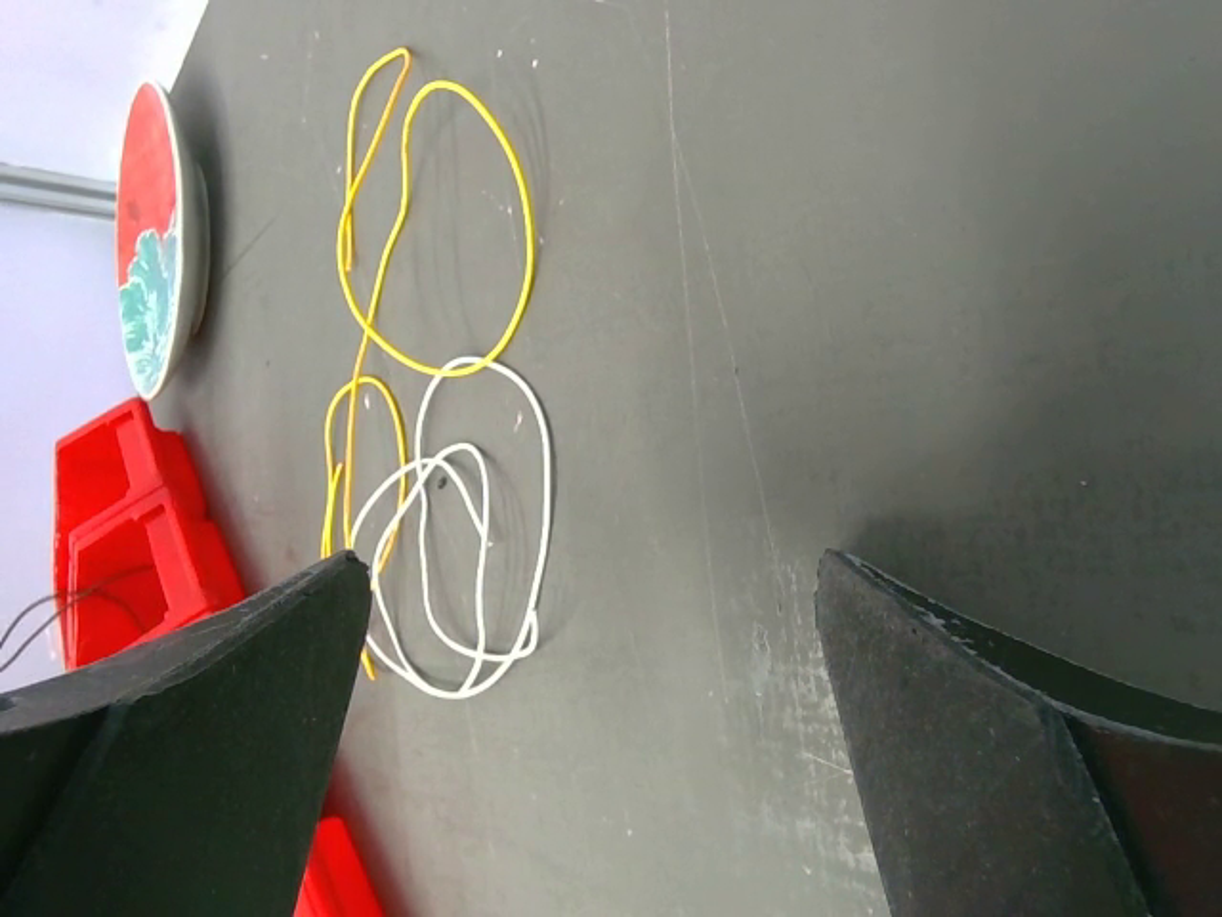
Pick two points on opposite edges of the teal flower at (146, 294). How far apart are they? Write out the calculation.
True size ≈ 12.8 cm
Endpoints: (139, 392), (151, 230)
Size in the image = √((151 − 139)² + (392 − 230)²) = 162 px
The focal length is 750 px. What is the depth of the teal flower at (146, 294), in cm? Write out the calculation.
Depth = focal length × true size ÷ size in the image = 750 × 12.8 ÷ 162 = 59.3 cm
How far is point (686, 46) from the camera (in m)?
0.176
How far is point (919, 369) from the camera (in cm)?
13.7
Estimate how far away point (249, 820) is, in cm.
9.8
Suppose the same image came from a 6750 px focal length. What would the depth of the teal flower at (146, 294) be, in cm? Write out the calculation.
Depth = focal length × true size ÷ size in the image = 6750 × 12.8 ÷ 162 = 533.3 cm
